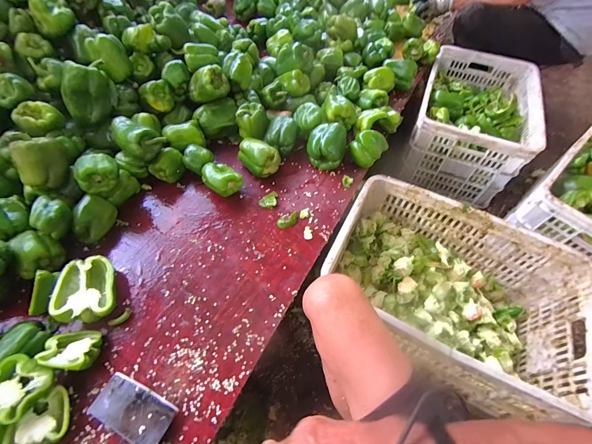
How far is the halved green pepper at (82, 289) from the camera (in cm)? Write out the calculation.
Opposite edges: (48, 304), (115, 304)
True size: about 12.0 cm
Apparent size = 115 - 48 = 67 px
Focal length: about 290 px
Distance = focal length * true size / apparent size = 290 * 12.0 / 67 = 51.9 cm
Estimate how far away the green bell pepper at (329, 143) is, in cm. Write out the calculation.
Opposite edges: (326, 123), (326, 171)
True size: about 12.3 cm
Apparent size = 171 - 123 = 48 px
Distance = focal length * true size / apparent size = 290 * 12.3 / 48 = 74.3 cm
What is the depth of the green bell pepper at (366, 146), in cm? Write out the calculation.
Opposite edges: (354, 161), (382, 133)
True size: about 10.2 cm
Apparent size = sqrt((382 - 354)^2 + (161 - 133)^2) = 40 px
Distance = focal length * true size / apparent size = 290 * 10.2 / 40 = 74.0 cm
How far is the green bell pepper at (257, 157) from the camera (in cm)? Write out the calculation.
Opposite edges: (238, 157), (281, 157)
True size: about 10.5 cm
Apparent size = 281 - 238 = 43 px
Distance = focal length * true size / apparent size = 290 * 10.5 / 43 = 70.8 cm
